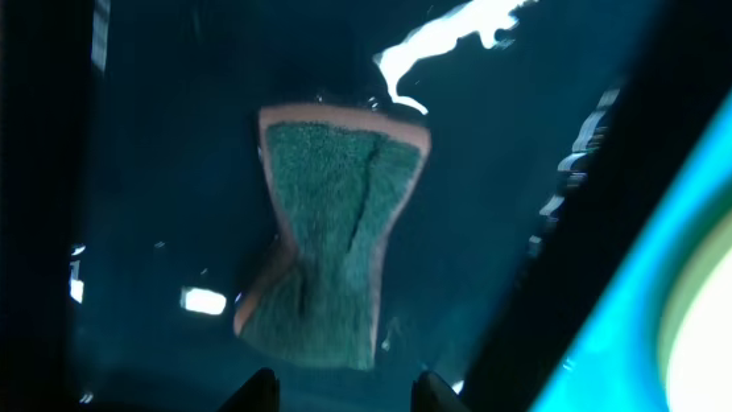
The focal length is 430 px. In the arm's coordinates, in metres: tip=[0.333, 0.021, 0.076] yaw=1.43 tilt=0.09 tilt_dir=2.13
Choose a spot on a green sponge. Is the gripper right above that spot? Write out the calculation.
Green sponge: at (325, 238)
Where the gripper would land: (333, 274)
Offset right in the picture: about -0.003 m
Offset up in the picture: about 0.014 m
Picture right, in the arm's axes = (cos(yaw), sin(yaw)) = (cos(1.43), sin(1.43)) = (0.140, 0.990)
Picture up, in the arm's axes = (-sin(yaw), cos(yaw)) = (-0.990, 0.140)
Move = offset right * picture right + offset up * picture up = -0.003 * (0.140, 0.990) + 0.014 * (-0.990, 0.140) = (-0.014, -0.001) m
New position = tip + move = (0.333, 0.021) + (-0.014, -0.001) = (0.319, 0.020) m
Distance to move = sqrt((-0.014)^2 + (-0.001)^2) = 0.014 m
Lined up (within 0.02 m)? 0.014 < 0.02, so yes
